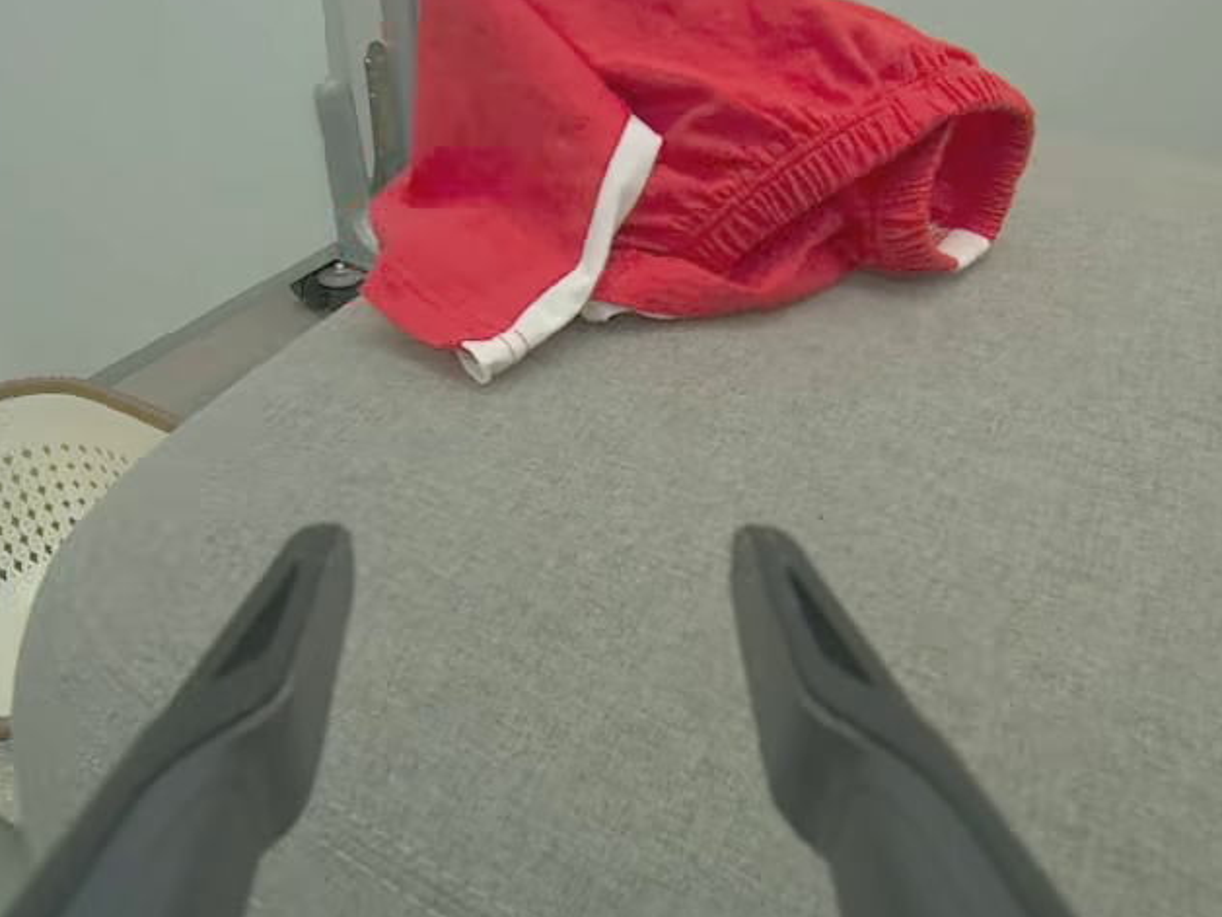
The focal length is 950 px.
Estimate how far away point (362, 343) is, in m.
0.324
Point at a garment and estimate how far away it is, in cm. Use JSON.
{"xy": [707, 139], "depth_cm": 29.0}
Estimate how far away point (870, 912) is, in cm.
7.2
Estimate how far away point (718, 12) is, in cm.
29.7
